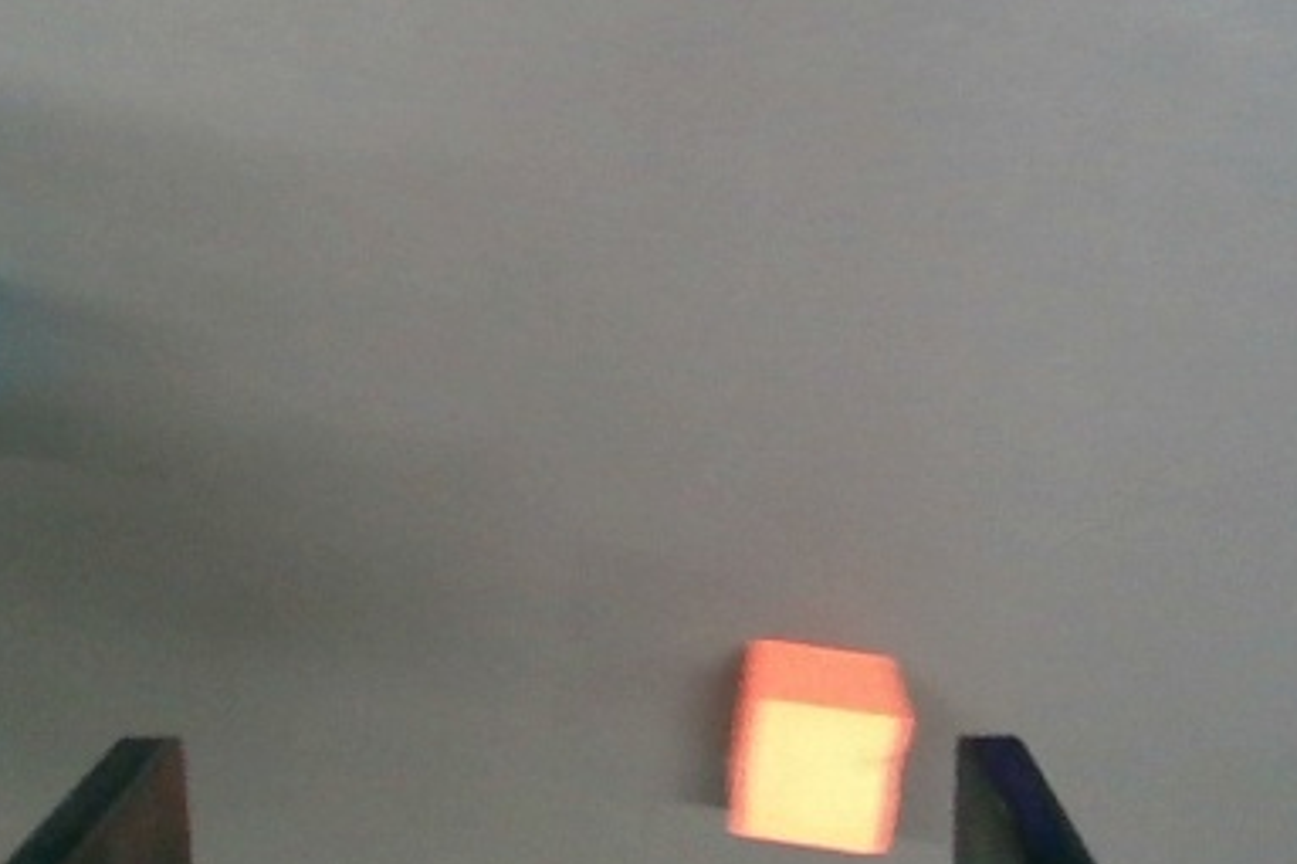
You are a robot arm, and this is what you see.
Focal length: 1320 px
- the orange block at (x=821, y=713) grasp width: 7 centimetres
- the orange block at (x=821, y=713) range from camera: 53 centimetres
